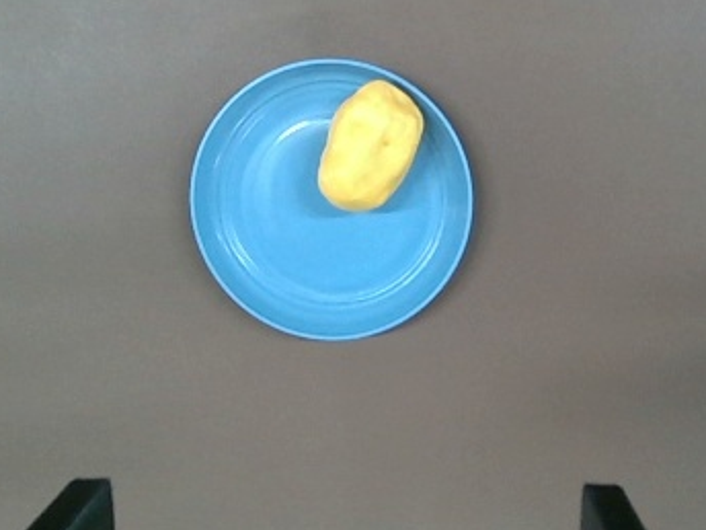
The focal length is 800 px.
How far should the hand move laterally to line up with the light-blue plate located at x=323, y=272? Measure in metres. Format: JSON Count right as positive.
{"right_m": -0.047}

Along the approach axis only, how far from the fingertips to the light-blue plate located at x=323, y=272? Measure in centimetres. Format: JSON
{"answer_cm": 41.8}

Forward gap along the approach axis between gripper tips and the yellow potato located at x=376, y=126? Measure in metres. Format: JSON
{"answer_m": 0.372}

